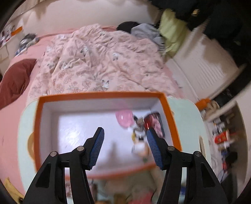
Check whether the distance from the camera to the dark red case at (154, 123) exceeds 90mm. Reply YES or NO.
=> YES
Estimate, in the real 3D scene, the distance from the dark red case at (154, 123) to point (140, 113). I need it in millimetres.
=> 54mm
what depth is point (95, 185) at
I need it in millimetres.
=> 131mm
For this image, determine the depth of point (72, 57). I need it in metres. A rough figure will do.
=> 0.40m
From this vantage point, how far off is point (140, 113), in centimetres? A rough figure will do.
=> 23cm
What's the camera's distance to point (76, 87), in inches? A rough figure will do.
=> 13in
